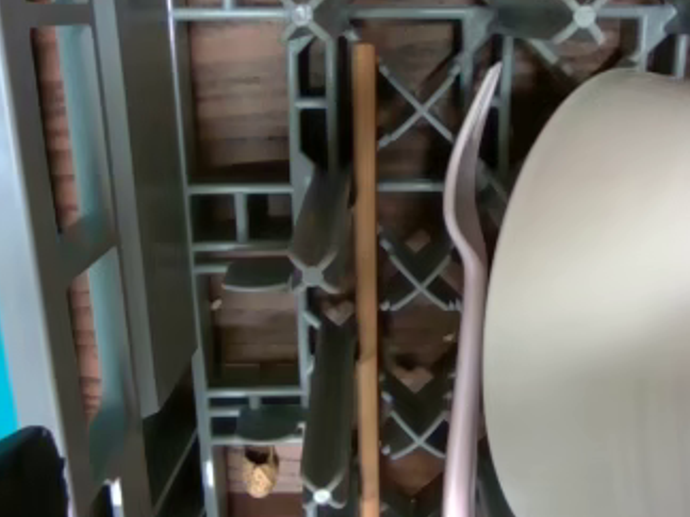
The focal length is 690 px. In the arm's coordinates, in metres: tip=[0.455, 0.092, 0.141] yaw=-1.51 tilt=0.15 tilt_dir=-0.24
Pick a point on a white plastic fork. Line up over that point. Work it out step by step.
White plastic fork: pixel (461, 184)
Spot straight below the gripper: (374, 218)
Gap right in the picture ≈ 0.024 m
Gap up in the picture ≈ 0.013 m
Picture right, in the arm's axes = (cos(yaw), sin(yaw)) = (cos(-1.51), sin(-1.51)) = (0.061, -0.998)
Picture up, in the arm's axes = (-sin(yaw), cos(yaw)) = (0.998, 0.061)
Move = gap right · picture right + gap up · picture up = 0.024 · (0.061, -0.998) + 0.013 · (0.998, 0.061) = (0.014, -0.023) m
Target = tip + move = (0.455, 0.092) + (0.014, -0.023) = (0.469, 0.069) m
Distance to move = √(0.014² + (-0.023)²) = 0.027 m
Lined up to begin with (within 0.02 m)? 0.027 ≥ 0.02, so no
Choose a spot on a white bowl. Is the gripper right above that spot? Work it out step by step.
White bowl: pixel (686, 298)
Spot straight below the gripper: (374, 218)
Gap right in the picture ≈ 0.052 m
Gap up in the picture ≈ 0.013 m (measured parallel to the ground, though from here the point appears below the landing spot)
Picture right, in the arm's axes = (cos(yaw), sin(yaw)) = (cos(-1.51), sin(-1.51)) = (0.061, -0.998)
Picture up, in the arm's axes = (-sin(yaw), cos(yaw)) = (0.998, 0.061)
Move = gap right · picture right + gap up · picture up = 0.052 · (0.061, -0.998) + 0.013 · (0.998, 0.061) = (0.016, -0.051) m
Target = tip + move = (0.455, 0.092) + (0.016, -0.051) = (0.471, 0.041) m
Distance to move = √(0.016² + (-0.051)²) = 0.053 m
Lined up (within 0.02 m)? 0.053 ≥ 0.02, so no
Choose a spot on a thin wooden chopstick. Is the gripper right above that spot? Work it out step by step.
Thin wooden chopstick: pixel (365, 56)
Spot straight below the gripper: (374, 218)
Gap right in the picture ≈ -0.003 m
Gap up in the picture ≈ 0.047 m
Picture right, in the arm's axes = (cos(yaw), sin(yaw)) = (cos(-1.51), sin(-1.51)) = (0.061, -0.998)
Picture up, in the arm's axes = (-sin(yaw), cos(yaw)) = (0.998, 0.061)
Move = gap right · picture right + gap up · picture up = -0.003 · (0.061, -0.998) + 0.047 · (0.998, 0.061) = (0.047, 0.006) m
Target = tip + move = (0.455, 0.092) + (0.047, 0.006) = (0.502, 0.098) m
Distance to move = √(0.047² + 0.006²) = 0.047 m
Lined up (within 0.02 m)? 0.047 ≥ 0.02, so no
